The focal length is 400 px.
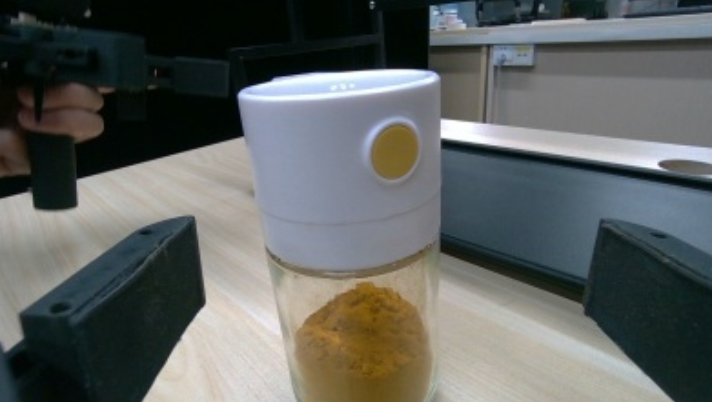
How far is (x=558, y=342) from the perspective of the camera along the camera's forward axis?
0.213 metres

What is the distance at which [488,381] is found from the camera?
19.4cm

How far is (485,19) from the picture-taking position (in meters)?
2.455

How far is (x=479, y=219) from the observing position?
34.4 cm

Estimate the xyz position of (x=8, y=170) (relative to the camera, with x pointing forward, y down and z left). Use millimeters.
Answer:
(279, -22, 247)

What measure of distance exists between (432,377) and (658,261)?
0.125 m

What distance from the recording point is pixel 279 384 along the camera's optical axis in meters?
0.204

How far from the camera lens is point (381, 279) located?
13.2 cm

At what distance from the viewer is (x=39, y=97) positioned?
237 millimetres

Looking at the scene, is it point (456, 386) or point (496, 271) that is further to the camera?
point (496, 271)

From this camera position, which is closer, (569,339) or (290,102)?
(290,102)

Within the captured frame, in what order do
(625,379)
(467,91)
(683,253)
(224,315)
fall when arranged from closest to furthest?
(683,253)
(625,379)
(224,315)
(467,91)

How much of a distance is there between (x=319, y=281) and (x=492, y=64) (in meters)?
1.688

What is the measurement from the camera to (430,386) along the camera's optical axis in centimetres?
17.7

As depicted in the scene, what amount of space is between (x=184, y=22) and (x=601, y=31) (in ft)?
4.478

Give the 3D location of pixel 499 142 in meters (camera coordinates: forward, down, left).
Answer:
(0.559, -0.082, -0.203)

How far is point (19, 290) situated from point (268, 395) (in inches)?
9.60

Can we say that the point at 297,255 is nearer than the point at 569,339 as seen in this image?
Yes

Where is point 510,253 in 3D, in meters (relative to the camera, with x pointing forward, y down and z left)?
(0.291, 0.039, -0.114)

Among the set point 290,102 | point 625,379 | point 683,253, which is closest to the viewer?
point 683,253

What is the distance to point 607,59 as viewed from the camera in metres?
1.386

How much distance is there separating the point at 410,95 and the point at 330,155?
2.8 centimetres

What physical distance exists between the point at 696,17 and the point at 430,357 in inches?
63.28
